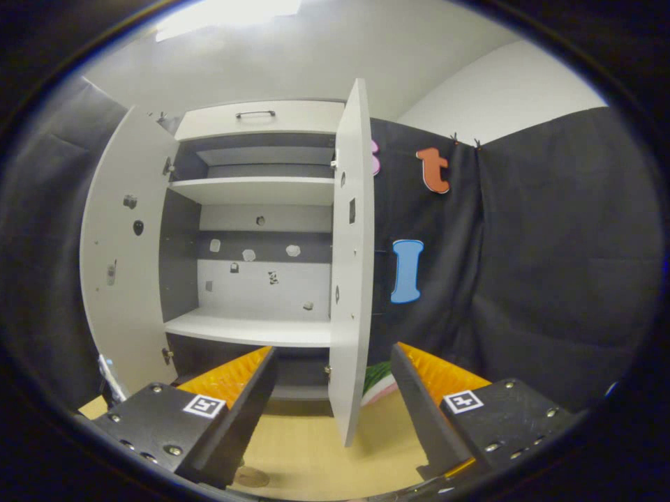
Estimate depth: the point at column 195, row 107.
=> about 46.4 centimeters
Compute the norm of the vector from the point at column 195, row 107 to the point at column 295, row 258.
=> about 71.4 centimeters
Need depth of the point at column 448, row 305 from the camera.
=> about 96.0 centimeters
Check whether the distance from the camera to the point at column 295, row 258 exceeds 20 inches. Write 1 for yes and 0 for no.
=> 1
